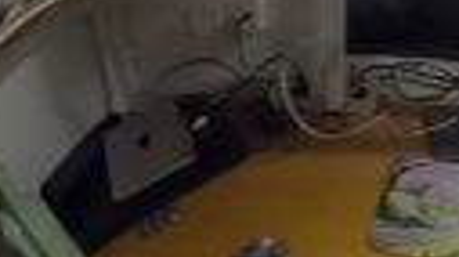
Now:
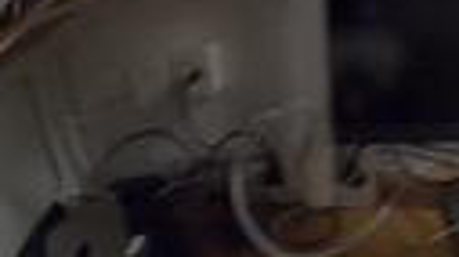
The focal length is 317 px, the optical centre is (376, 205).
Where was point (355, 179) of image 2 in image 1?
[361, 89]
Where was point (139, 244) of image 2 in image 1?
[202, 122]
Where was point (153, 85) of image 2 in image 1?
[210, 21]
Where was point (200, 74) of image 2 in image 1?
[250, 15]
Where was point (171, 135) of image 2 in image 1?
[219, 61]
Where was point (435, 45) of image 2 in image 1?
[410, 0]
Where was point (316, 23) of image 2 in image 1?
out of view
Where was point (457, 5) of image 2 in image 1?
out of view
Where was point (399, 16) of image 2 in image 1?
out of view
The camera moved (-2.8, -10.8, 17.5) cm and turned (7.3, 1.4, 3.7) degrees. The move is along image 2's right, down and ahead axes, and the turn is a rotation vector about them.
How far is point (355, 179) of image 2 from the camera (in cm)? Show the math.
In image 1: (361, 89)
Lens distortion: small
Corrected for the turn = (361, 89) rotated by (-7.3, -1.4, -3.7) degrees = (348, 134)
Shift in y = 134 − 179 = -45 px
Pixels from centre = 134 − 205 = -71 px
Depth = (focal length × move down − pixels from centre × move ahead) / shift = (317 × (-10.8) − (-71) × 17.5) / (-45) = (-3423.6 − (-1242.5)) / (-45) = -2181.1 / (-45) = 48.5 cm
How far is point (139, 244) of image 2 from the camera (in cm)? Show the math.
In image 1: (202, 122)
Lens distortion: too large to triangulate
Depth by eye ≈ 29.2 cm
